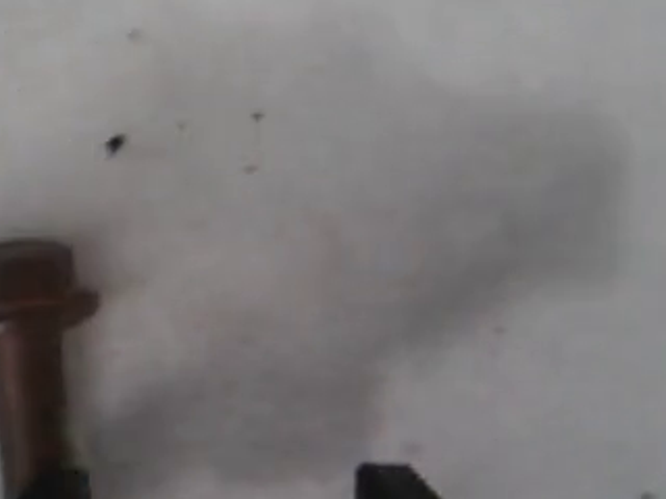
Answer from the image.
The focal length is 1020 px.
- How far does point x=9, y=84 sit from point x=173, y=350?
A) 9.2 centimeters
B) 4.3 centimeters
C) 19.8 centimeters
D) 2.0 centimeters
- B
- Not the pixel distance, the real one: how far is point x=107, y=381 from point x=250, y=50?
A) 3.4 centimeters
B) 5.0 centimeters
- B
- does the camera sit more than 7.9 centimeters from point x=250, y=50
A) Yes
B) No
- A
